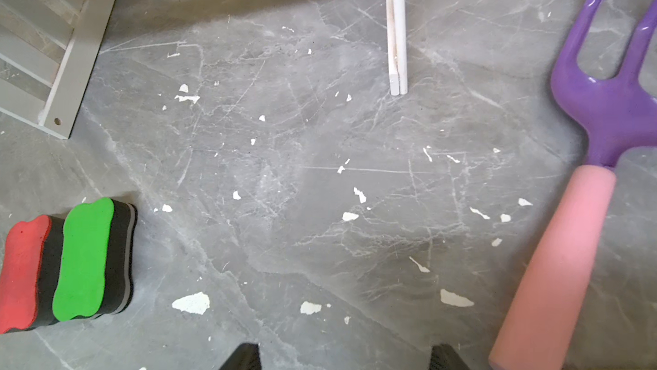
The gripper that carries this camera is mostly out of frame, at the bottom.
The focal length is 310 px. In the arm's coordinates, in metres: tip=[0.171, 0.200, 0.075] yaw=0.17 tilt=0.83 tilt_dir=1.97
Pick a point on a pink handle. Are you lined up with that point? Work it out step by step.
Pink handle: at (527, 355)
Spot straight below the gripper: (372, 336)
Offset right in the picture ~ 0.069 m
Offset up in the picture ~ -0.003 m
Picture right, in the arm's axes = (cos(yaw), sin(yaw)) = (cos(0.17), sin(0.17)) = (0.986, 0.169)
Picture up, in the arm's axes = (-sin(yaw), cos(yaw)) = (-0.169, 0.986)
Move = offset right * picture right + offset up * picture up = 0.069 * (0.986, 0.169) + (-0.003) * (-0.169, 0.986) = (0.069, 0.009) m
Target = tip + move = (0.171, 0.200) + (0.069, 0.009) = (0.240, 0.209) m
Length of the move = sqrt(0.069**2 + 0.009**2) = 0.070 m
Lined up (within 0.02 m)? 0.070 >= 0.02, so no
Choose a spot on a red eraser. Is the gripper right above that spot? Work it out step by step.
Red eraser: at (34, 242)
Spot straight below the gripper: (372, 336)
Offset right in the picture ~ -0.229 m
Offset up in the picture ~ 0.049 m
Picture right, in the arm's axes = (cos(yaw), sin(yaw)) = (cos(0.17), sin(0.17)) = (0.986, 0.169)
Picture up, in the arm's axes = (-sin(yaw), cos(yaw)) = (-0.169, 0.986)
Move = offset right * picture right + offset up * picture up = -0.229 * (0.986, 0.169) + 0.049 * (-0.169, 0.986) = (-0.234, 0.010) m
Target = tip + move = (0.171, 0.200) + (-0.234, 0.010) = (-0.063, 0.210) m
Length of the move = sqrt((-0.234)**2 + 0.010**2) = 0.234 m
Lined up (within 0.02 m)? 0.234 >= 0.02, so no
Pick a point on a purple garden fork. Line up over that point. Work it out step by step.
Purple garden fork: at (624, 118)
Spot straight below the gripper: (372, 336)
Offset right in the picture ~ 0.135 m
Offset up in the picture ~ 0.102 m
Picture right, in the arm's axes = (cos(yaw), sin(yaw)) = (cos(0.17), sin(0.17)) = (0.986, 0.169)
Picture up, in the arm's axes = (-sin(yaw), cos(yaw)) = (-0.169, 0.986)
Move = offset right * picture right + offset up * picture up = 0.135 * (0.986, 0.169) + 0.102 * (-0.169, 0.986) = (0.116, 0.123) m
Target = tip + move = (0.171, 0.200) + (0.116, 0.123) = (0.287, 0.323) m
Length of the move = sqrt(0.116**2 + 0.123**2) = 0.169 m
Already lined up (within 0.02 m)? 0.169 >= 0.02, so no
